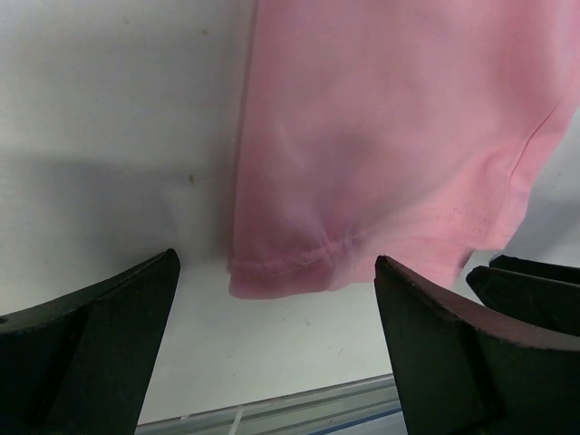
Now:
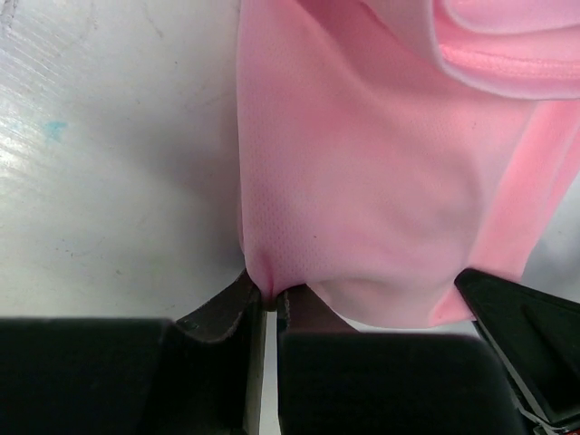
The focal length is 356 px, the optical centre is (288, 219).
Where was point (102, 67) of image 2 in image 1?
out of view
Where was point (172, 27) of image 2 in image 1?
out of view
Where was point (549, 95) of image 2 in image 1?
out of view
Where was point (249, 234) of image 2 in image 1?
moved
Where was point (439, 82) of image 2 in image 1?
out of view
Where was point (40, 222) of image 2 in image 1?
out of view
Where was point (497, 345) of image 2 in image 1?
out of view
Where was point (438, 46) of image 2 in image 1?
out of view
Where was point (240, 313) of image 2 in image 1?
on the gripper
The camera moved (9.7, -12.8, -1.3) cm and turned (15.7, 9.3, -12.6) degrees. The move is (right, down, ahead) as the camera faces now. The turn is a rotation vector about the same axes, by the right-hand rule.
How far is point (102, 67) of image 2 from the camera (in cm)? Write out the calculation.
In image 1: out of view, so can't triangulate
Depth by eye ≈ 9.9 cm
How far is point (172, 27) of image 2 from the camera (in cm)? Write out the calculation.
In image 1: out of view, so can't triangulate
Depth by eye ≈ 10.1 cm
